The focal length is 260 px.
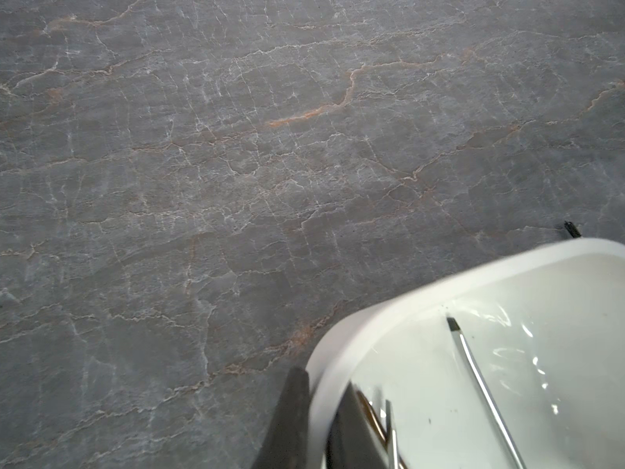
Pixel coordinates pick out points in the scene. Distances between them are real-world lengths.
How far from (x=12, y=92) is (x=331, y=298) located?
31.6 cm

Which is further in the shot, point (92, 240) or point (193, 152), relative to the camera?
point (193, 152)

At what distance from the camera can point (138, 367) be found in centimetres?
16.2

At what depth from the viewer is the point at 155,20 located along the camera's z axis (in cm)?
26.3

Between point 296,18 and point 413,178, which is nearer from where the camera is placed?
point 413,178

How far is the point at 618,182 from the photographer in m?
0.25

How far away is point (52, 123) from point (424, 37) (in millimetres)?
371

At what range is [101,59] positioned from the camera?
0.788 feet

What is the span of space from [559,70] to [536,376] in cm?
31.6

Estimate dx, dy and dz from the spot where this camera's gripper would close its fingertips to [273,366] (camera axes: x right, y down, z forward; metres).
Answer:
(-0.024, 0.030, 0.073)

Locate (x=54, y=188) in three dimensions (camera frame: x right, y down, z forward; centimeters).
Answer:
(-19.5, -3.3, 19.5)

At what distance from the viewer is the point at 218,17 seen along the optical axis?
0.27 meters

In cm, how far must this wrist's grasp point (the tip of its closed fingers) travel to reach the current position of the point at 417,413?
9.0

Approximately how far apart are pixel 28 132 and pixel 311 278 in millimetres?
256

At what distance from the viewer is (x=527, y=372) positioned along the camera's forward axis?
16.4cm

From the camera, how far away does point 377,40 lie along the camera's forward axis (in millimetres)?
283

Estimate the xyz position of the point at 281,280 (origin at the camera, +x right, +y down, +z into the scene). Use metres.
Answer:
(-0.022, 0.031, 0.188)

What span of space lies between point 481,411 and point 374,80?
0.27 m

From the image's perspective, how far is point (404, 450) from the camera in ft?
0.47

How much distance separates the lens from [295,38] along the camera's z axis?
0.894ft

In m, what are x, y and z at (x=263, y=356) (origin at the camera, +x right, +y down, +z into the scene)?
(-0.032, 0.074, 0.170)

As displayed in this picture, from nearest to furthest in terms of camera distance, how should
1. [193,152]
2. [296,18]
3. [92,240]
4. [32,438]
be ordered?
1. [32,438]
2. [92,240]
3. [193,152]
4. [296,18]

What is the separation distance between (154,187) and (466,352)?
0.796 ft

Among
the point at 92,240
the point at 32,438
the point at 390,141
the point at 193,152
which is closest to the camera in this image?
the point at 32,438

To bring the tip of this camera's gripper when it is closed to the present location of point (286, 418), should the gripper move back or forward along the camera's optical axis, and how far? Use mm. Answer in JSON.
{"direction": "back", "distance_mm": 26}

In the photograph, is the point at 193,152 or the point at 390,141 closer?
the point at 193,152

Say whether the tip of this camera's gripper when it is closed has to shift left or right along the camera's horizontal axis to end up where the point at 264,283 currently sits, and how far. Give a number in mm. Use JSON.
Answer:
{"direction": "left", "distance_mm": 33}
